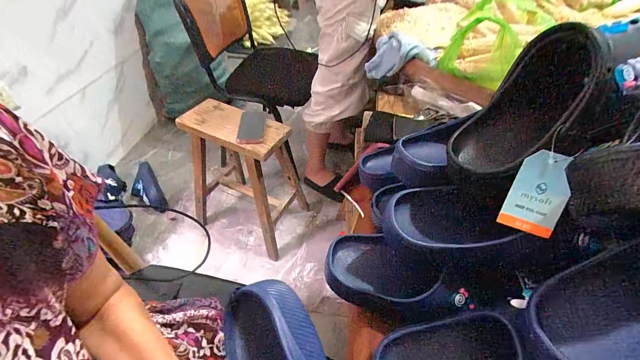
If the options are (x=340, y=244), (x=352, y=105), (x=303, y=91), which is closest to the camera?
(x=340, y=244)

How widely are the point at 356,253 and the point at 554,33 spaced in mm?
346

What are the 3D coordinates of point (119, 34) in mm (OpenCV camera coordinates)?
(-1159, -840, 1668)

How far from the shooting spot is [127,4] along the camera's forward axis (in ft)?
5.34

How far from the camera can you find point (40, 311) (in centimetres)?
20.8

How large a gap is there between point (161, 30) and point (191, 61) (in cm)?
23.9

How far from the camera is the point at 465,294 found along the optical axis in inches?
13.48

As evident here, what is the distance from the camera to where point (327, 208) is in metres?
1.42

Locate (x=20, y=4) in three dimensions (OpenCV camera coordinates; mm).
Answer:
(-1036, -608, 998)

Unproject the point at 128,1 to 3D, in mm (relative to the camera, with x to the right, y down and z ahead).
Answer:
(-1079, -1006, 1628)

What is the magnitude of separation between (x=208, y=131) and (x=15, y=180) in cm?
78.1

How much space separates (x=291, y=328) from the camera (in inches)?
10.71

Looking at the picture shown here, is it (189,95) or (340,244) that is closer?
(340,244)

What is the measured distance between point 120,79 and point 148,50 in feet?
0.95

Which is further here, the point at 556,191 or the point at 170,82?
the point at 170,82

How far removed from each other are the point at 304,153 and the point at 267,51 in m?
0.62

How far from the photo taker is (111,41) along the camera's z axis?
1687mm

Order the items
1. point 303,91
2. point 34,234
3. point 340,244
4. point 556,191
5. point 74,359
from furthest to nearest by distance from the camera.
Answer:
point 303,91, point 340,244, point 556,191, point 74,359, point 34,234

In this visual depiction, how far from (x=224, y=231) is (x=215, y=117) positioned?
1.794 feet

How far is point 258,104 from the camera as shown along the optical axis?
1.26 m

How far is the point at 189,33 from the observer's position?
113.3 centimetres

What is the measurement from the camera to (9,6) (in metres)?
0.96

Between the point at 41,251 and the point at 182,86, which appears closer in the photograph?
the point at 41,251
